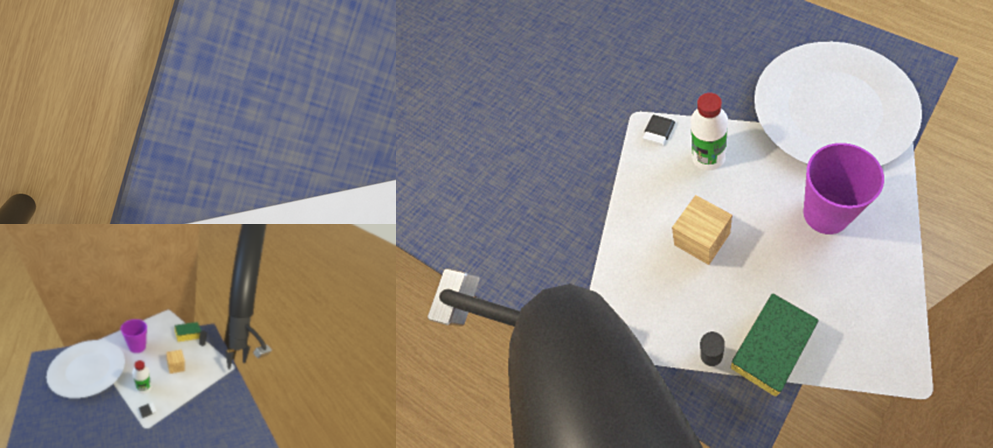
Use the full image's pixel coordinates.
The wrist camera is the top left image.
What is the depth value of pixel (x=269, y=10)? (in cm)
Answer: 15.2
What is the depth value of pixel (x=232, y=43)? (in cm)
Answer: 15.1
What is the depth value of pixel (x=321, y=172)? (in cm)
Answer: 17.0
What is the depth value of pixel (x=361, y=210)? (in cm)
Answer: 17.8
What is the depth value of pixel (x=231, y=86)? (in cm)
Answer: 15.3
What is the depth value of pixel (x=252, y=203)? (in cm)
Answer: 16.4
